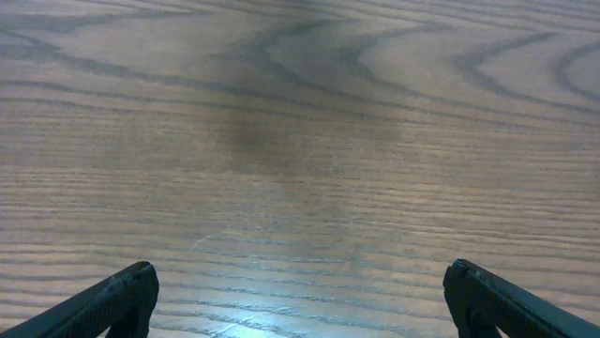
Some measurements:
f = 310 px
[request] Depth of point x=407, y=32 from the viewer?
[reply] 28.7 centimetres
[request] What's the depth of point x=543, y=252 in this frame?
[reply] 26.7 centimetres
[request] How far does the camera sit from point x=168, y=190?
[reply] 25.3 centimetres
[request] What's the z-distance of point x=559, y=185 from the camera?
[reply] 27.6 centimetres
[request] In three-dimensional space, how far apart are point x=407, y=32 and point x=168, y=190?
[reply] 25.9 centimetres
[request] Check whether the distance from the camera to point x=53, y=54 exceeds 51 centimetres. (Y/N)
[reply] N
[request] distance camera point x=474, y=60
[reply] 28.7 centimetres
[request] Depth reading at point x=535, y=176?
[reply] 27.6 centimetres
